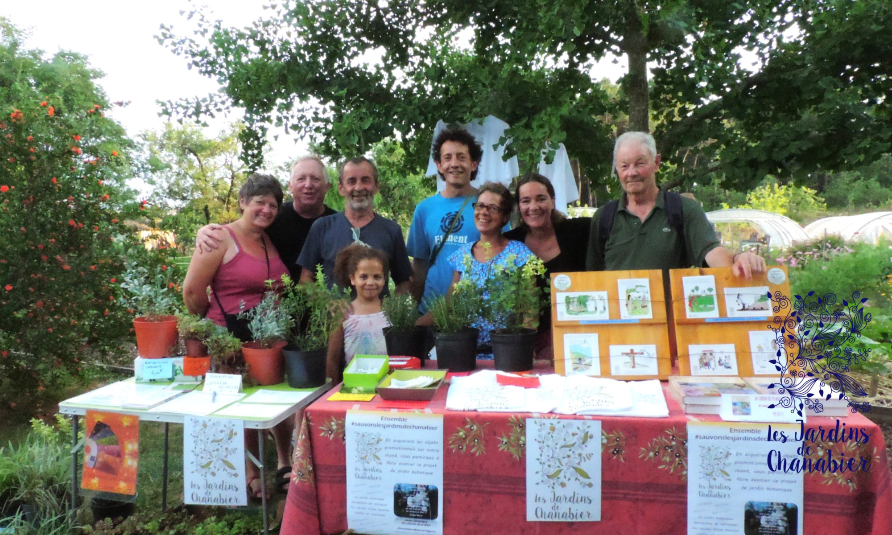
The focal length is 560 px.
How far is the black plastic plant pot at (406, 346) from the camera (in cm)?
227.7
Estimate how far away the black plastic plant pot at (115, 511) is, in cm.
244.3
